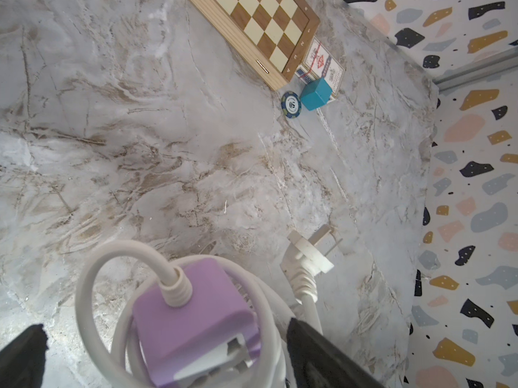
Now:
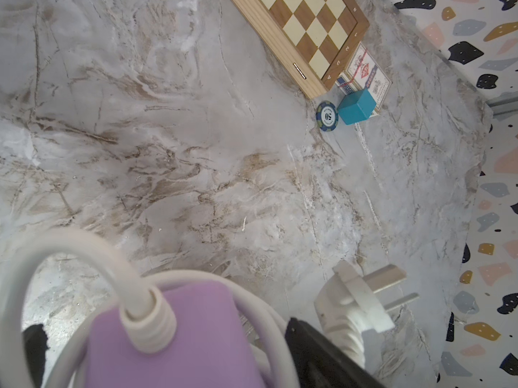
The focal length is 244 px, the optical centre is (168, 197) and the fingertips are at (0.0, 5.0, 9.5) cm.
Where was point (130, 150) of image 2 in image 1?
[117, 150]
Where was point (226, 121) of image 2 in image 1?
[201, 117]
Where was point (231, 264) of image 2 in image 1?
[217, 244]
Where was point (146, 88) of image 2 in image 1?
[127, 93]
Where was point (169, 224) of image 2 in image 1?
[159, 213]
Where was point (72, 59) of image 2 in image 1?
[58, 73]
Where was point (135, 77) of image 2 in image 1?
[117, 84]
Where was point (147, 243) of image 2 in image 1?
[140, 231]
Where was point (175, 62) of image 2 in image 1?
[151, 67]
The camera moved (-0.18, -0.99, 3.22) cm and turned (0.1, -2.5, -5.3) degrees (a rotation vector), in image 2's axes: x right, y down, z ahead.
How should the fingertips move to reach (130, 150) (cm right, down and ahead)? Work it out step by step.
Match in image 1: (117, 150)
Lens distortion: small
Without the rotation = (117, 150) rotated by (-0.1, 2.5, 5.3) degrees = (133, 147)
Shift in x = 133 - 130 = 3 px, too small to triangulate
Estimated depth ≈ 26.1 cm
Right of the camera ≈ -4.1 cm
Down from the camera ≈ -4.7 cm
Offset = (right, down, depth) - fingertips = (-4.1, -4.7, 26.1) - (0.0, 5.0, 9.5) = (-4.1, -9.7, 16.6) cm
Would closing now pinch that exact spot? no
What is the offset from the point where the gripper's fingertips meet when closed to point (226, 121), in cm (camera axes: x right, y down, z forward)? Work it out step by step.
Match in image 1: (201, 117)
Lens distortion: small
Without the rotation = (201, 117) rotated by (-0.1, 2.5, 5.3) degrees = (219, 121)
Shift in x = 219 - 226 = -7 px, too small to triangulate
Estimated depth ≈ 29.8 cm
Right of the camera ≈ 7.1 cm
Down from the camera ≈ -8.7 cm
Offset = (right, down, depth) - fingertips = (7.1, -8.7, 29.8) - (0.0, 5.0, 9.5) = (7.1, -13.7, 20.3) cm
Would closing now pinch that exact spot? no
